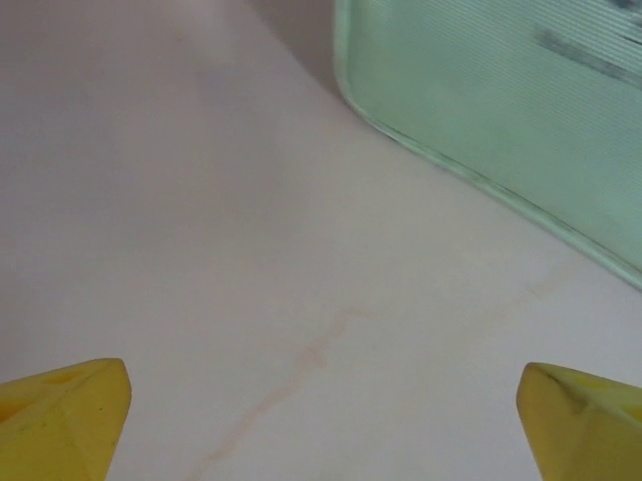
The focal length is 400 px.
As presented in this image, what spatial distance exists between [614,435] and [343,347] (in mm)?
117

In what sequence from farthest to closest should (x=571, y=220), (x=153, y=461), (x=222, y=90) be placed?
(x=222, y=90) > (x=571, y=220) > (x=153, y=461)

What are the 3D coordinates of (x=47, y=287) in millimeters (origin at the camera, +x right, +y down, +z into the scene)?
(-130, 22, 187)

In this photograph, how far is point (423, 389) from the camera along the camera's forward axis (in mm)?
164

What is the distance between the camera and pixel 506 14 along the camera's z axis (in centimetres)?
15.7

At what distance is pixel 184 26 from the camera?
321mm

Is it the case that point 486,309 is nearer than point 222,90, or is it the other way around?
point 486,309

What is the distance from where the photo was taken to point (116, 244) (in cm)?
20.1

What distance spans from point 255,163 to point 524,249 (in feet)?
0.511

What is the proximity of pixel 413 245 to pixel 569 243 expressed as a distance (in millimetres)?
82

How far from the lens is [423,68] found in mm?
199

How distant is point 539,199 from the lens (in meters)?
0.204

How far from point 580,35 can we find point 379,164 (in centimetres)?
11.4

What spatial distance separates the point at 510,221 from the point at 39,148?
0.919 ft

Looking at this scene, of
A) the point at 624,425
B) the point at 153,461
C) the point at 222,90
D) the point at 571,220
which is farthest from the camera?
the point at 222,90

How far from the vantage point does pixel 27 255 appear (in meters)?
0.197

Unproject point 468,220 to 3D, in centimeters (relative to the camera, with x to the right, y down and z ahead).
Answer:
(8.1, -1.1, 21.3)

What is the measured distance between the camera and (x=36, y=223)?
0.208m

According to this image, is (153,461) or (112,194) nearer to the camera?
(153,461)

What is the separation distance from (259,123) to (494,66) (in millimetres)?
141

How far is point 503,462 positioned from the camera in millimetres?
150

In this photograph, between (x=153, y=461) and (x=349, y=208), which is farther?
(x=349, y=208)

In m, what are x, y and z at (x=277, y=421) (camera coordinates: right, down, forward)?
(-0.017, 0.072, 0.156)
